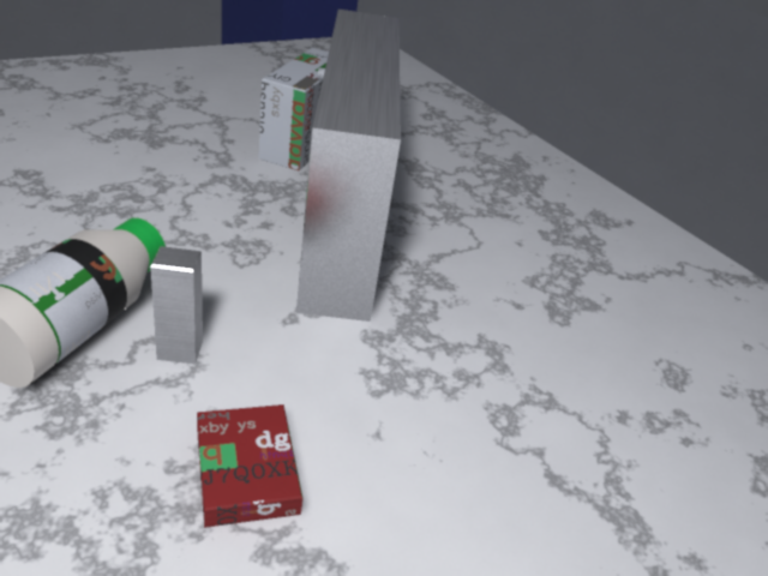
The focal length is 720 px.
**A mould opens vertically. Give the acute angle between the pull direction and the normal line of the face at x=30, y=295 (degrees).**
21

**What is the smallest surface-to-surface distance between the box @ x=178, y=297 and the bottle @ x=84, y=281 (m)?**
0.020

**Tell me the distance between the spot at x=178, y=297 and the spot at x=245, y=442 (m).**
0.078

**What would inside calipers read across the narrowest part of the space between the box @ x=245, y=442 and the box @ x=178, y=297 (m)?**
0.044

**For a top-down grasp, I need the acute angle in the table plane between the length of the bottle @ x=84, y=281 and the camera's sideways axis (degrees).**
66

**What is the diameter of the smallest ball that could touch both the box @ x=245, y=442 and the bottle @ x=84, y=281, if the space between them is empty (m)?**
0.072

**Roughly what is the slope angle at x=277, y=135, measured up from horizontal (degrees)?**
90

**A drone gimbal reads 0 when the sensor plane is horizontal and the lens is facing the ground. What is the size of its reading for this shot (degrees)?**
54

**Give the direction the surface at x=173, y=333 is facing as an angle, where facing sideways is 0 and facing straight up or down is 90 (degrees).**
0

